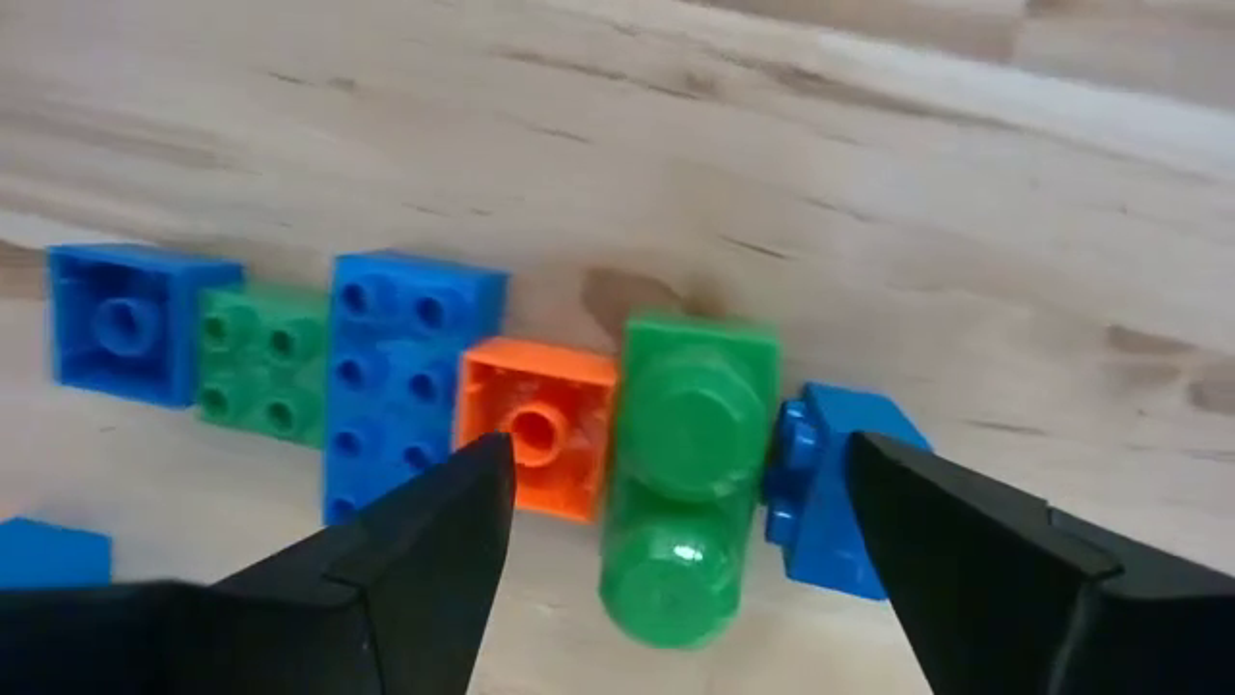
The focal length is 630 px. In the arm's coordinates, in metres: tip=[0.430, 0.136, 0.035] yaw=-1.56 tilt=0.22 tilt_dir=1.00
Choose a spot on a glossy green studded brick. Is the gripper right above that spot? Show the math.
Glossy green studded brick: pixel (689, 473)
Where the gripper would land: (693, 442)
Gap right in the picture ≈ -0.001 m
Gap up in the picture ≈ -0.006 m
Picture right, in the arm's axes = (cos(yaw), sin(yaw)) = (cos(-1.56), sin(-1.56)) = (0.011, -1.000)
Picture up, in the arm's axes = (-sin(yaw), cos(yaw)) = (1.000, 0.011)
Move = gap right * picture right + gap up * picture up = -0.001 * (0.011, -1.000) + (-0.006) * (1.000, 0.011) = (-0.006, 0.001) m
New position = tip + move = (0.430, 0.136) + (-0.006, 0.001) = (0.424, 0.137) m
Distance to move = sqrt((-0.006)^2 + 0.001^2) = 0.006 m
Lined up (within 0.02 m)? 0.006 < 0.02, so yes
